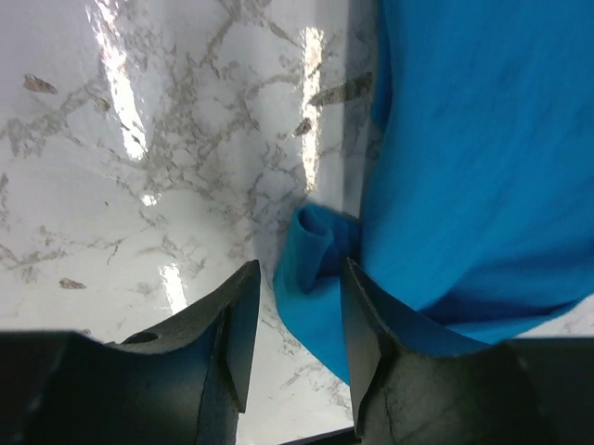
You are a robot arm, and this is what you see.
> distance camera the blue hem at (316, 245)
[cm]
about 16.9 cm
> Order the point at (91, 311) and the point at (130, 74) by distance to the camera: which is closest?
the point at (130, 74)
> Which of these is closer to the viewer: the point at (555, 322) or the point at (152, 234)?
the point at (152, 234)
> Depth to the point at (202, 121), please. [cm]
about 13.8 cm
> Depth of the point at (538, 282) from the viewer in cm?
about 22.7 cm
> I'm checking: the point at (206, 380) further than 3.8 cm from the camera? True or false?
true
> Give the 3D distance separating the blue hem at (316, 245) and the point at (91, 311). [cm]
about 11.6 cm
